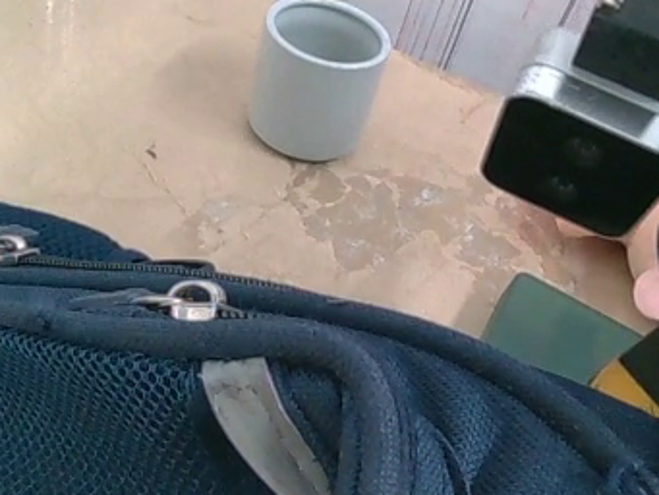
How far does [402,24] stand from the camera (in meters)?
0.649

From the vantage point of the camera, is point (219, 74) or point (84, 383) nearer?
point (84, 383)

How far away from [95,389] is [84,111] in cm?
36.7

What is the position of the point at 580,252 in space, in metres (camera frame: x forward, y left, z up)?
(0.472, -0.159, -0.003)

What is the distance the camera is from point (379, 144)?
501 millimetres

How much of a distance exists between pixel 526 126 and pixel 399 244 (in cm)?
26.4

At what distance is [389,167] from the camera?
48.5 centimetres

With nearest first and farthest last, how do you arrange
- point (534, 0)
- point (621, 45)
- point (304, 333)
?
point (304, 333), point (621, 45), point (534, 0)

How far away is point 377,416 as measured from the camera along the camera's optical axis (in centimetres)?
9.0

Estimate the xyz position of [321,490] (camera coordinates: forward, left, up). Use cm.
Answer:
(9.7, 0.1, -3.1)

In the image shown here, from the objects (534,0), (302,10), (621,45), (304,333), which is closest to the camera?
(304,333)

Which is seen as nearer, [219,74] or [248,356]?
[248,356]

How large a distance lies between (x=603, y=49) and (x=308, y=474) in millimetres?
114

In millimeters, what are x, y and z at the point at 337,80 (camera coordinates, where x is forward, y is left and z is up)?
(422, -5, 92)

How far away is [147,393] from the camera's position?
117mm

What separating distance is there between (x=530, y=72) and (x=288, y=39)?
313mm

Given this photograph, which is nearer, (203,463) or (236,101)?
(203,463)

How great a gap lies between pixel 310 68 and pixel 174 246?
4.79 inches

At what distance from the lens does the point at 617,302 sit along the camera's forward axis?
44.8cm

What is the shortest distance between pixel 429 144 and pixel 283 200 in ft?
0.420

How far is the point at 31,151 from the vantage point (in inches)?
16.54

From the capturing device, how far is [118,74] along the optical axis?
1.595 ft

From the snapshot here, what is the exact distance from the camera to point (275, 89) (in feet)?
1.432
